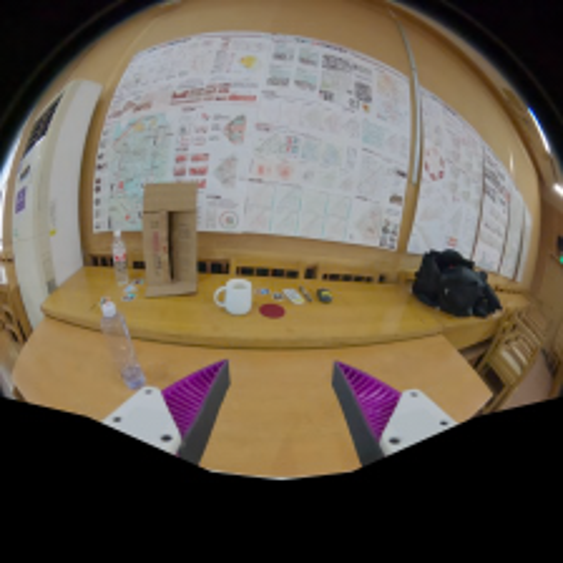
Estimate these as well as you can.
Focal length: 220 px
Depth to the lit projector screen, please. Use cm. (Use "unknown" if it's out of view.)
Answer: unknown
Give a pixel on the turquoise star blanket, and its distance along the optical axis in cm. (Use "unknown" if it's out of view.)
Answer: unknown
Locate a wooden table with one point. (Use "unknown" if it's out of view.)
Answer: column 277, row 428
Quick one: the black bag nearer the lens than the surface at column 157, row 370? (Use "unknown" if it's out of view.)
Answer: no
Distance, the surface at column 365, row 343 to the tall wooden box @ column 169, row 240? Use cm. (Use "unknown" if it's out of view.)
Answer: 83.4 cm
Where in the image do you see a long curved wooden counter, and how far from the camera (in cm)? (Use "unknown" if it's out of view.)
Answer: column 378, row 315, 81.9 cm
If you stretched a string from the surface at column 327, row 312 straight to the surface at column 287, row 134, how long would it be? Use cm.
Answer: 77.7 cm
